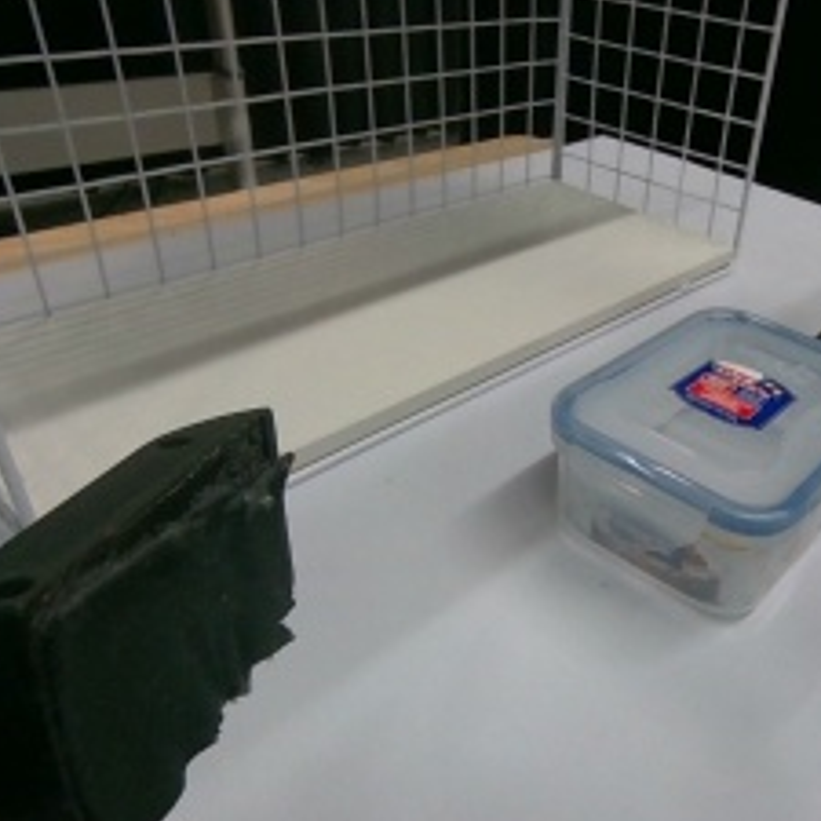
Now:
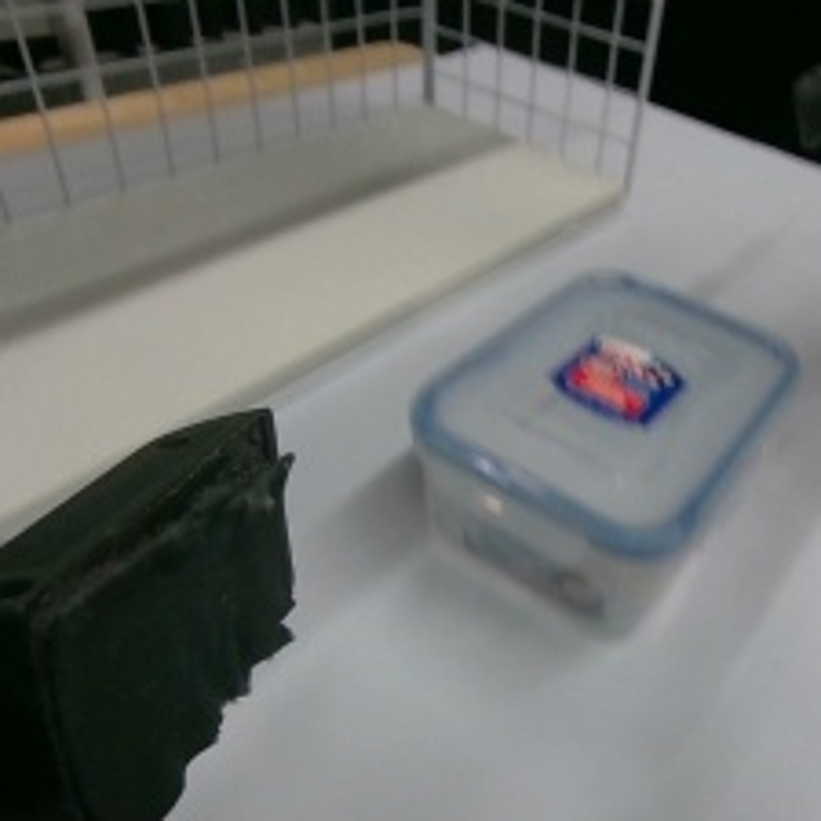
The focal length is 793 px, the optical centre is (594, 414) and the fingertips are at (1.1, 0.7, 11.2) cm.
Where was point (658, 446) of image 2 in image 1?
[771, 445]
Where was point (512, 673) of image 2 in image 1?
[630, 649]
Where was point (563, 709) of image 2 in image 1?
[679, 678]
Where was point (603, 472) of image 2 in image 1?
[721, 463]
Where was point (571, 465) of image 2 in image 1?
[692, 457]
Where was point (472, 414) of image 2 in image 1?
[604, 414]
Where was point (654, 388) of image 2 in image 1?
[766, 400]
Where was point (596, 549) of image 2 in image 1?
[714, 527]
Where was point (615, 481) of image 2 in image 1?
[731, 471]
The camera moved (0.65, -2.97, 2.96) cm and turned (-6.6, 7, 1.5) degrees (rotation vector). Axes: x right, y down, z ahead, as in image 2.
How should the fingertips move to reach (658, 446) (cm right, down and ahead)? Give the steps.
Same point in image 1: (771, 445)
Lens distortion: small
Corrected for the turn = (771, 445) rotated by (6.6, -7, -1.5) degrees = (671, 350)
Disparity in y = 350 − 446 = -96 px
Pixels from centre = 350 − 414 = -64 px
Depth = (focal length × move down − pixels from centre × move ahead) ÷ disparity = (793 × (-2.97) − (-64) × 2.96) ÷ (-96) = (-2355.21 − (-189.44)) ÷ (-96) = -2165.77 ÷ (-96) = 22.6 cm
Right of the camera = (x − centre x) × depth ÷ focal length = (658 − 594) × 22.6 ÷ 793 = 1.8 cm
Down from the camera = (y − centre y) × depth ÷ focal length = (446 − 414) × 22.6 ÷ 793 = 0.9 cm
From the fingertips = (right, down, depth) − fingertips = (1.8, 0.9, 22.6) − (1.1, 0.7, 11.2) = (0.7, 0.2, 11.4) cm
Between the fingers? no
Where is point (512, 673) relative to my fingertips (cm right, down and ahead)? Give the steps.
Same point in image 1: (630, 649)
Lens distortion: small
Corrected for the turn = (630, 649) rotated by (6.6, -7, -1.5) degrees = (538, 553)
Disparity in y = 553 − 673 = -120 px
Pixels from centre = 553 − 414 = 139 px
Depth = (focal length × move down − pixels from centre × move ahead) ÷ disparity = (793 × (-2.97) − 139 × 2.96) ÷ (-120) = (-2355.21 − 411.44) ÷ (-120) = -2766.65 ÷ (-120) = 23.1 cm
Right of the camera = (x − centre x) × depth ÷ focal length = (512 − 594) × 23.1 ÷ 793 = -2.4 cm
Down from the camera = (y − centre y) × depth ÷ focal length = (673 − 414) × 23.1 ÷ 793 = 7.5 cm
From the fingertips = (right, down, depth) − fingertips = (-2.4, 7.5, 23.1) − (1.1, 0.7, 11.2) = (-3.5, 6.8, 11.9) cm
Between the fingers? no
